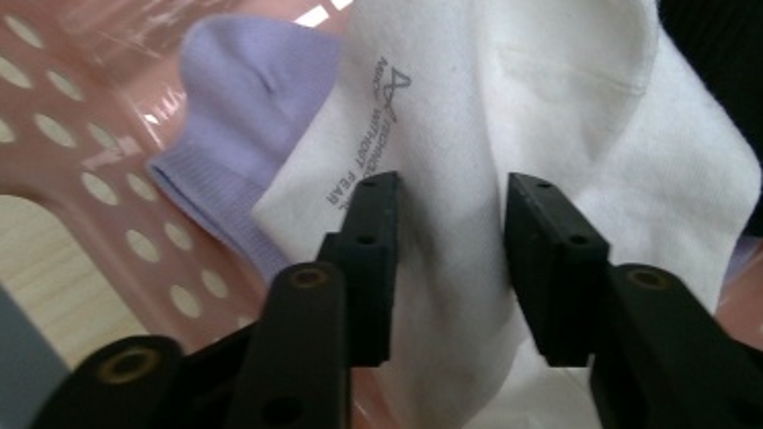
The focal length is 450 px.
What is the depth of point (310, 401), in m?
0.05
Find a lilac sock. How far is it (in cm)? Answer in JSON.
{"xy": [257, 62], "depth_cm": 12.2}
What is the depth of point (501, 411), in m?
0.13
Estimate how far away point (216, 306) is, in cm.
10.7
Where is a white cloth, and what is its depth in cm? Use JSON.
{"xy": [513, 72], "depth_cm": 10.2}
